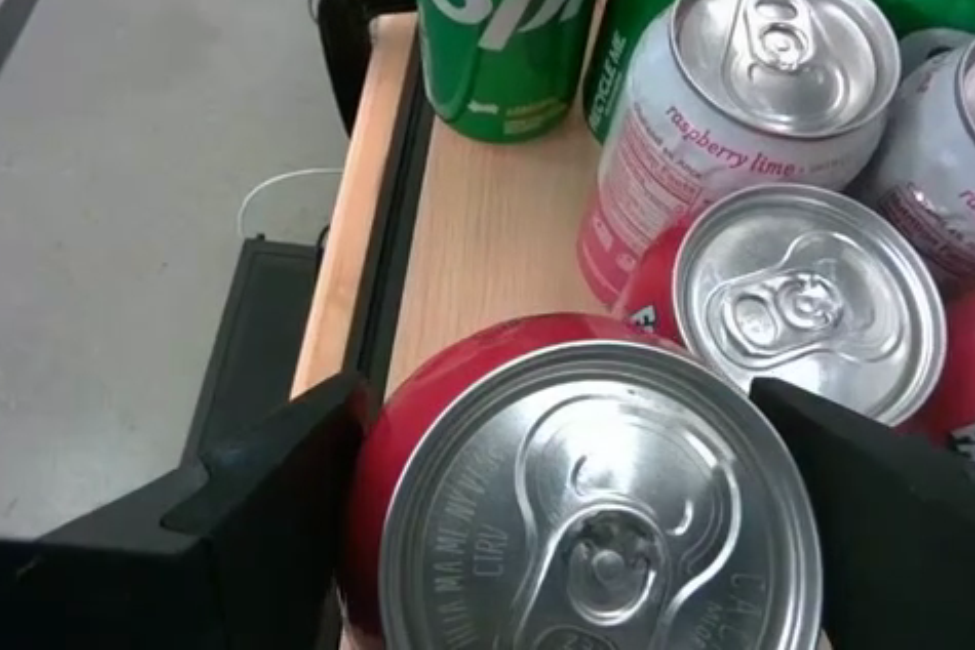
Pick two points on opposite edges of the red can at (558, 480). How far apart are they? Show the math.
True span ≈ 5.6 cm
Opposite edges: (356, 479), (802, 483)
Span in pixels = √((802 - 356)² + (483 - 479)²) = 446 px
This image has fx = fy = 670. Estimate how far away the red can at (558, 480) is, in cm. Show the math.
Distance = focal length × true span / span in pixels = 670 × 5.6 / 446 = 8.4 cm
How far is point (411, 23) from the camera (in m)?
0.344
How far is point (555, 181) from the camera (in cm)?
27.0
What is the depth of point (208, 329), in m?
1.149
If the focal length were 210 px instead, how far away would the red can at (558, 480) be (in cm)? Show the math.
Distance = focal length × true span / span in pixels = 210 × 5.6 / 446 = 2.6 cm
